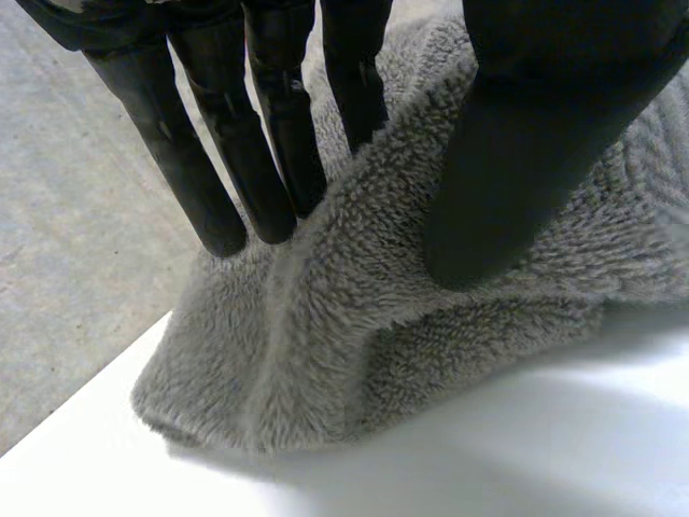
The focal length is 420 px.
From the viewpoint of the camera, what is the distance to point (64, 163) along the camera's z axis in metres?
0.442

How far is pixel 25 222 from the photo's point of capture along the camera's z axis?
1.385ft

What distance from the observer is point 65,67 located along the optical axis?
0.445 metres

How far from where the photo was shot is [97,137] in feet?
1.509

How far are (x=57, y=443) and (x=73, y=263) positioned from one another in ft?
0.604

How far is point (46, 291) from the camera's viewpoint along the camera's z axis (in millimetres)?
430

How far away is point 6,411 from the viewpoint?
41.0cm

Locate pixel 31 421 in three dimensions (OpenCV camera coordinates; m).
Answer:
(-0.314, 0.160, 0.419)

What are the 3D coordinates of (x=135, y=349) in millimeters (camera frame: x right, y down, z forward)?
(-227, 94, 452)

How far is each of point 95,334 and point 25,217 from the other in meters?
0.138

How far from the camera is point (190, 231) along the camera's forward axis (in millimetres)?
515

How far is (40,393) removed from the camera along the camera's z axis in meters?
0.424

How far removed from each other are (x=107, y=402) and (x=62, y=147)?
0.889 feet

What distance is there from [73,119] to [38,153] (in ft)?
0.170

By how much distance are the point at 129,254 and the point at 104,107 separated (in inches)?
6.52

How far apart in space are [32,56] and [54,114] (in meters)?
0.059

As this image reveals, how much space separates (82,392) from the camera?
0.429m

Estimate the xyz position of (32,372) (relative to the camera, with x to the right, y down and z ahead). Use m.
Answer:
(-0.315, 0.111, 0.422)
